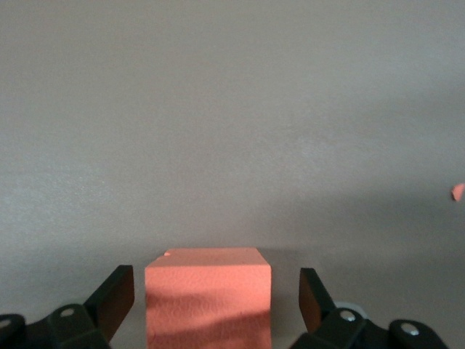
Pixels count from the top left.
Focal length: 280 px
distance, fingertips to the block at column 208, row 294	3.6 cm
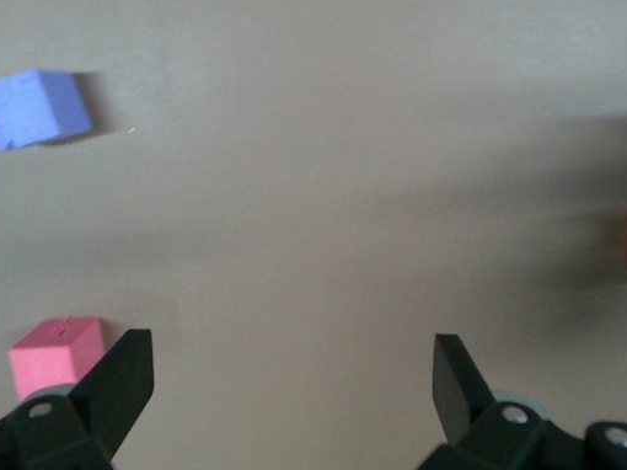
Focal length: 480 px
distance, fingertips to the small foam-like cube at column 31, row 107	36.5 cm
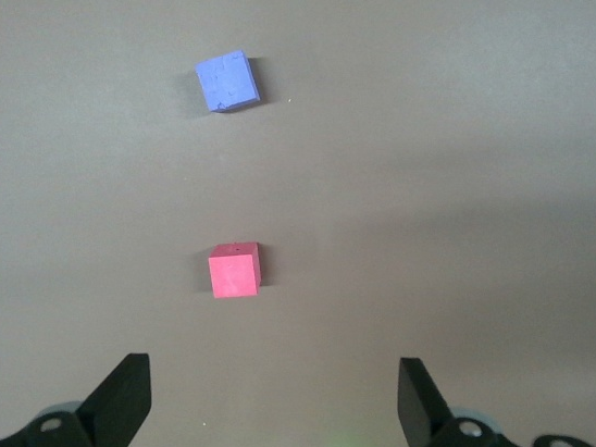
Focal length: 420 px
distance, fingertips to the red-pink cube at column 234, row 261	41.0 cm
